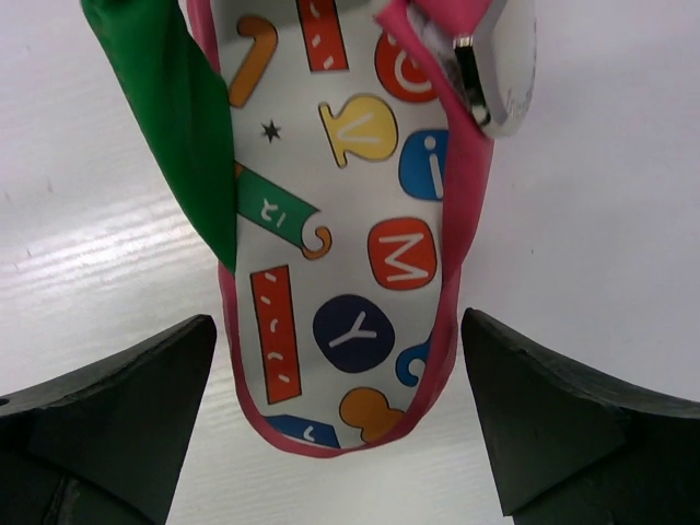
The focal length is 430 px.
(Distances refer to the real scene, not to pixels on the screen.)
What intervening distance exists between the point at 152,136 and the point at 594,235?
0.163 meters

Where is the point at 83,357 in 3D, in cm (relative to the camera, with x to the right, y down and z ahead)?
(-10.8, 3.7, 17.2)

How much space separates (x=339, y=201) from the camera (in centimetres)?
13.0

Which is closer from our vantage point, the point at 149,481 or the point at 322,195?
the point at 149,481

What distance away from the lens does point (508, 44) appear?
0.084m

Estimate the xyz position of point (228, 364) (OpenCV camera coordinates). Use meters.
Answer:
(-0.051, 0.040, 0.176)

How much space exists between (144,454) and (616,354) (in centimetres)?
18.1

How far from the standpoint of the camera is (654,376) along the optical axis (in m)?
0.186

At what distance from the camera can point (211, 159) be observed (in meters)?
0.113

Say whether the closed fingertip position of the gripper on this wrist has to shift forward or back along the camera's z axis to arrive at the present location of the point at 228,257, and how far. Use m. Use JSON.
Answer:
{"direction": "back", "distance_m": 0.021}

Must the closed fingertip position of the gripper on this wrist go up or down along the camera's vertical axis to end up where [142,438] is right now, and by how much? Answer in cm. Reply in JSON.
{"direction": "down", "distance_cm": 2.0}

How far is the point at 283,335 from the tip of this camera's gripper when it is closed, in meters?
0.021

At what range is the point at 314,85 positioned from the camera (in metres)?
0.126

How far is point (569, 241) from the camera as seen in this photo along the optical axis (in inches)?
6.81

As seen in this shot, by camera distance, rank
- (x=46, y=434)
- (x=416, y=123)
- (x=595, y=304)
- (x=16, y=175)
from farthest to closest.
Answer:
(x=595, y=304)
(x=16, y=175)
(x=416, y=123)
(x=46, y=434)

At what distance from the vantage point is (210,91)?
11.4 cm

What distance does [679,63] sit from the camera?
163mm

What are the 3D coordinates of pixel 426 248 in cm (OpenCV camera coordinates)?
(2.2, -0.5, 13.1)

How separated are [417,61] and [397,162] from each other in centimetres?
4.8

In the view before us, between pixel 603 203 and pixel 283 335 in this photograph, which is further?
pixel 603 203

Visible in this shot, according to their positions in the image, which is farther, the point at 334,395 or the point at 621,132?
the point at 621,132

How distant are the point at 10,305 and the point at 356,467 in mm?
155

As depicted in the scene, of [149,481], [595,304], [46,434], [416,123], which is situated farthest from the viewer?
[595,304]

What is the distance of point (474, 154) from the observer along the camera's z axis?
0.324 feet

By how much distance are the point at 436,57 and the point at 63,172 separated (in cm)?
14.6

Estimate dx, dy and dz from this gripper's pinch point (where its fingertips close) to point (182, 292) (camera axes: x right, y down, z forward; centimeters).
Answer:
(-6.2, -0.9, 2.0)

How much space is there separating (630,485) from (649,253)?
146 millimetres
